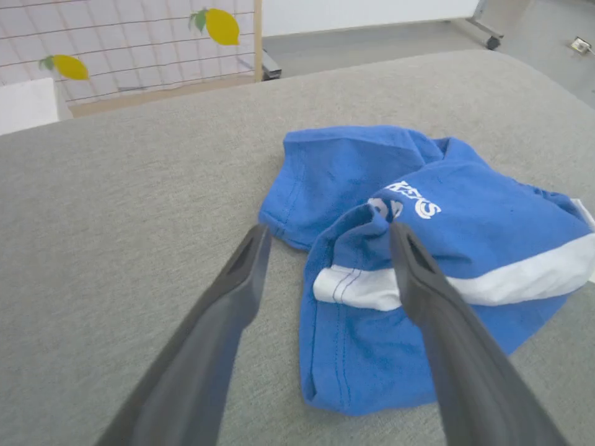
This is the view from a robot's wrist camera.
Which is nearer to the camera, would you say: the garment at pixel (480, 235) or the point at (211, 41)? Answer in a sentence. That would be the garment at pixel (480, 235).
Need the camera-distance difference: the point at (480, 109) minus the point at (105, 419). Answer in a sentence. It's 0.207 meters deeper.
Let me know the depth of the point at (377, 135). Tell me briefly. 0.225 meters from the camera.
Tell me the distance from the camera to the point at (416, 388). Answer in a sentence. The depth is 0.164 meters.
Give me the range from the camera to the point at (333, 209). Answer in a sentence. It's about 0.217 meters away.
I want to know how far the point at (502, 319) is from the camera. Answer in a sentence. It's about 0.188 meters away.
